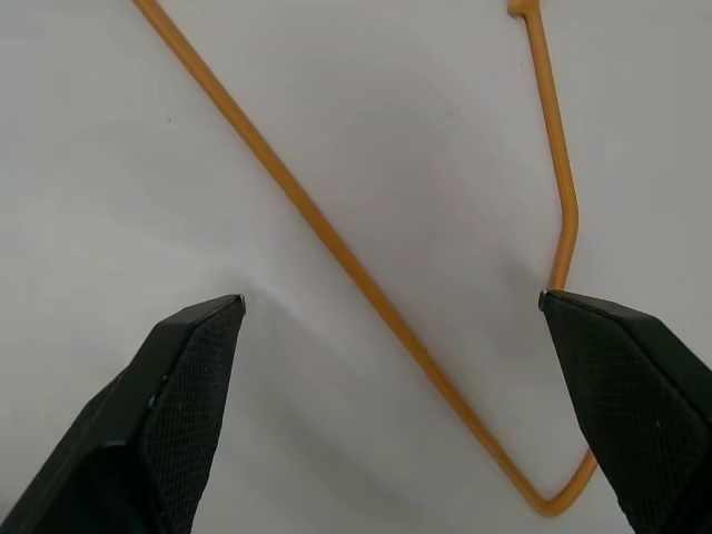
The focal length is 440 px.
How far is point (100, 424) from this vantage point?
2.29 inches

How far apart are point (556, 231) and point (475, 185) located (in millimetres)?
31

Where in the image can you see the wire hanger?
(373, 294)

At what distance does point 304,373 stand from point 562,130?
10.2cm

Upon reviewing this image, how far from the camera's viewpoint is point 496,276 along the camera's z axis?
128 mm

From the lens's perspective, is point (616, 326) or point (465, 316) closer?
point (616, 326)

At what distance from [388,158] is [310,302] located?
44mm

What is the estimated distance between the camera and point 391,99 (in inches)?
4.57

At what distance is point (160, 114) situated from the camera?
4.12 inches

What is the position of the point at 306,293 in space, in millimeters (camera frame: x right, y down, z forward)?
(-12, 7, 116)

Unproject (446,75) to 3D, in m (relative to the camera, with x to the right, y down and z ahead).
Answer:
(0.026, -0.052, 0.119)

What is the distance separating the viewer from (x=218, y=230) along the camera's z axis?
0.365 feet

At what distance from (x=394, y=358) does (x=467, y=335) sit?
23 mm

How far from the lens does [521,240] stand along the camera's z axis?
0.425 feet

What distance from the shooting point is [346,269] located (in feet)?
0.387

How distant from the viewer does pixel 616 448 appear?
2.87 inches

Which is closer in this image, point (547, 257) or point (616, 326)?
point (616, 326)
